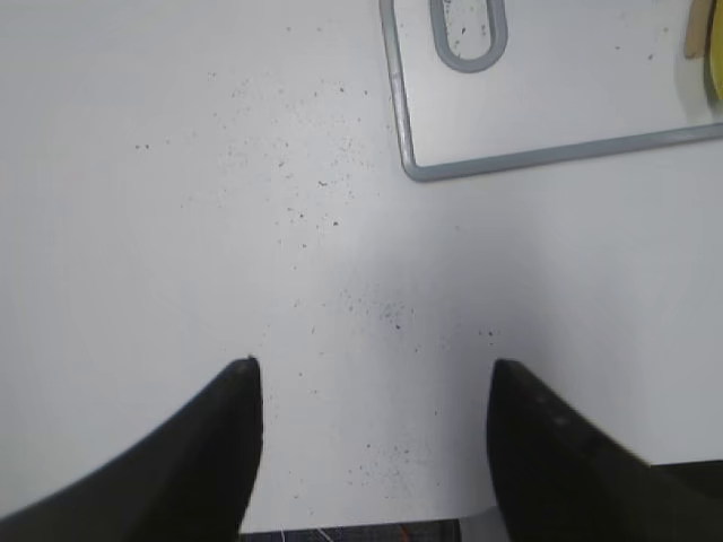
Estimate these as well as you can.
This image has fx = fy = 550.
Depth to the surface at (293, 355), please. [mm] 338mm
Checking: how far is the surface at (302, 410) from my camera right now, in mm? 340mm
Say the depth of the surface at (356, 43). [mm] 321mm
